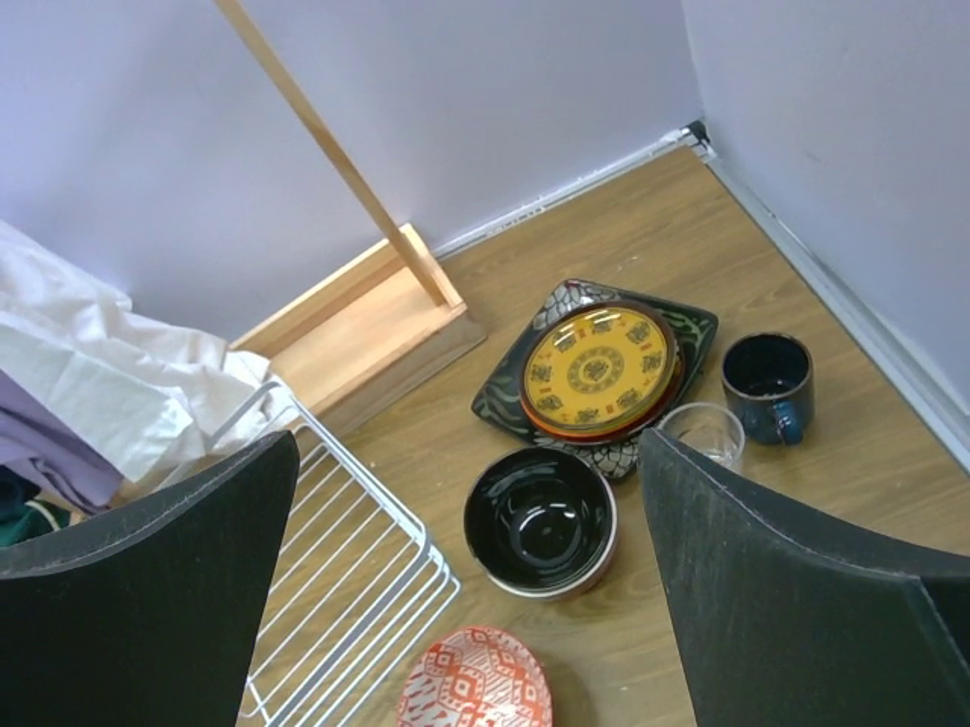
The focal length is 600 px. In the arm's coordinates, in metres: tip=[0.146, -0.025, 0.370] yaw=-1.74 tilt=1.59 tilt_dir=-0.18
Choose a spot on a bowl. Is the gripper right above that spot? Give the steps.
Bowl: at (540, 511)
Where the gripper would land: (702, 714)
Error right in the picture ≈ -0.091 m
Error up in the picture ≈ 0.153 m
Picture right, in the arm's axes = (cos(yaw), sin(yaw)) = (cos(-1.74), sin(-1.74)) = (-0.168, -0.986)
Picture up, in the arm's axes = (-sin(yaw), cos(yaw)) = (0.986, -0.168)
Move = error right × picture right + error up × picture up = -0.091 × (-0.168, -0.986) + 0.153 × (0.986, -0.168) = (0.166, 0.064) m
New position = tip + move = (0.146, -0.025) + (0.166, 0.064) = (0.312, 0.039) m
Length of the move = √(0.166² + 0.064²) = 0.178 m
Lined up (within 0.02 m)? 0.178 ≥ 0.02, so no
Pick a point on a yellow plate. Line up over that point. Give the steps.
Yellow plate: at (597, 370)
Where the gripper would land: (702, 714)
Error right in the picture ≈ -0.024 m
Error up in the picture ≈ 0.285 m
Picture right, in the arm's axes = (cos(yaw), sin(yaw)) = (cos(-1.74), sin(-1.74)) = (-0.168, -0.986)
Picture up, in the arm's axes = (-sin(yaw), cos(yaw)) = (0.986, -0.168)
Move = error right × picture right + error up × picture up = -0.024 × (-0.168, -0.986) + 0.285 × (0.986, -0.168) = (0.285, -0.024) m
New position = tip + move = (0.146, -0.025) + (0.285, -0.024) = (0.431, -0.049) m
Length of the move = √(0.285² + (-0.024)²) = 0.286 m
Lined up to begin with (within 0.02 m)? 0.286 ≥ 0.02, so no
